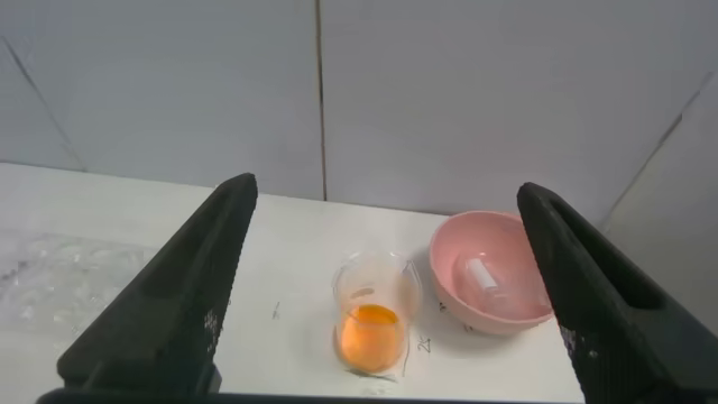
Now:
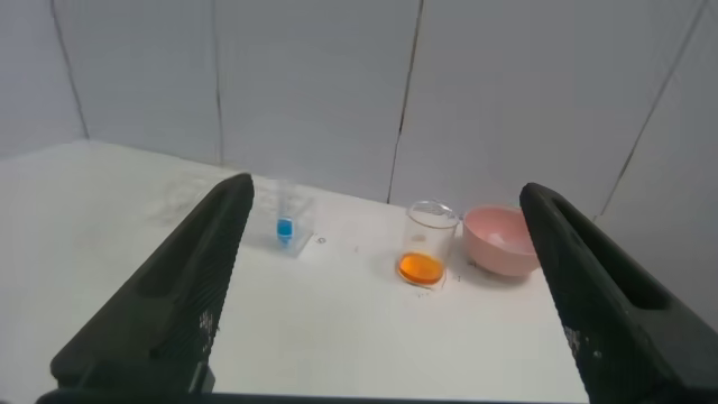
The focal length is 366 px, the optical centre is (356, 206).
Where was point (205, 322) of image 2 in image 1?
on the gripper
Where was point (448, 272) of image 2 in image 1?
[412, 336]
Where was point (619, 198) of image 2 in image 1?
[651, 174]
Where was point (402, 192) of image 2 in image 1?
[342, 187]
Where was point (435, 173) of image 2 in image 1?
[385, 160]
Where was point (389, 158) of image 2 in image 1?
[315, 146]
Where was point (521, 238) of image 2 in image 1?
[512, 255]
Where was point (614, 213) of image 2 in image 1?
[639, 194]
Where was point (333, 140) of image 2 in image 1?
[227, 127]
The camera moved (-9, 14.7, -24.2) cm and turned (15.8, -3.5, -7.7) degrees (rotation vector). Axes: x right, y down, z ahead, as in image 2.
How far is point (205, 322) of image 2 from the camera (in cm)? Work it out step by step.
In image 1: it moves with the camera, so can't triangulate
Depth by eye ≈ 8.2 cm
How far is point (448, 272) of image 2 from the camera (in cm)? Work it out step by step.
In image 1: (412, 336)
Lens distortion: small
With the camera's turn undone = (412, 336) rotated by (-15.8, 3.5, 7.7) degrees = (417, 477)
Shift in y = 477 - 272 = 205 px
Pixels from centre = 477 - 206 = 271 px
Depth = (focal length * move down - pixels from centre * move ahead) / shift = (366 * 14.7 - 271 * (-24.2)) / 205 = (5380.2 - (-6558.2)) / 205 = 11938.4 / 205 = 58.2 cm
